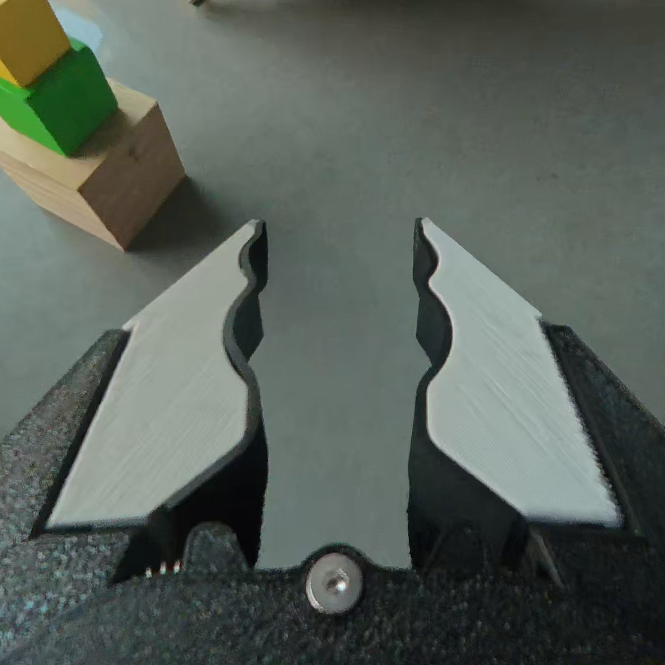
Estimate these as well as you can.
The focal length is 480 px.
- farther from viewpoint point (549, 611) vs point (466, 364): Point (466, 364)
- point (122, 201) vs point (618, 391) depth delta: 12.5 centimeters
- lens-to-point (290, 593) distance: 5.5 centimeters
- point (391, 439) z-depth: 20.4 centimeters
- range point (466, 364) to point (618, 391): 2.5 centimeters
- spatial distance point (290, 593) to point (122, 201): 19.3 centimeters
